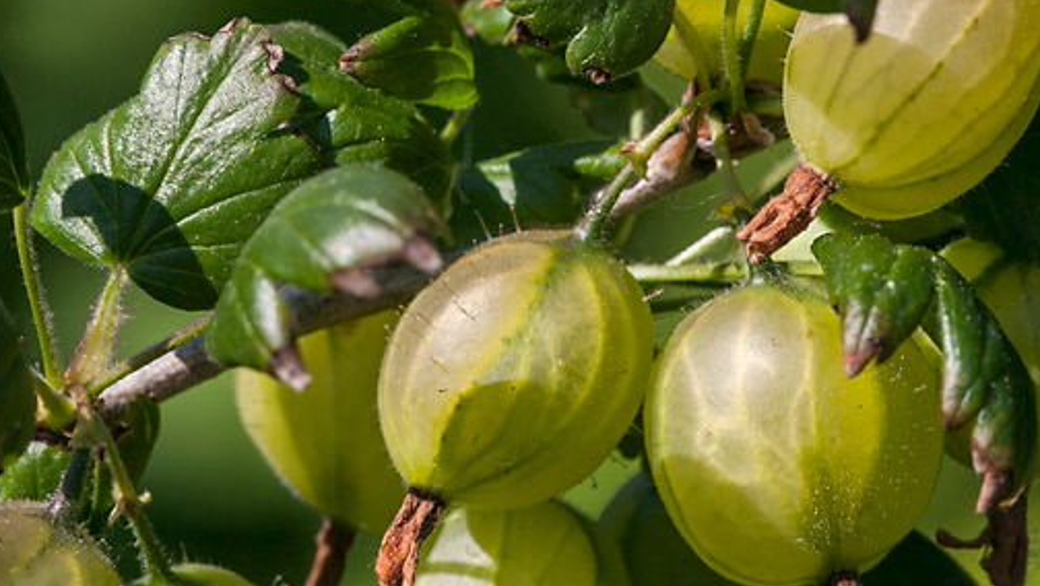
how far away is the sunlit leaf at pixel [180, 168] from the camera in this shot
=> 0.130 metres
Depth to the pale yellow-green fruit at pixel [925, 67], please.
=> 0.110 metres
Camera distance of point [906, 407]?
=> 0.114 metres
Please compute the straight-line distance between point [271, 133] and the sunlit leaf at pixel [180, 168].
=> 0.007 metres
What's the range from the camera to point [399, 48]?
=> 0.134 metres
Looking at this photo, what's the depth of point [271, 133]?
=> 0.129 metres
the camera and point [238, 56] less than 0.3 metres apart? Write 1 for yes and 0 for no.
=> 1
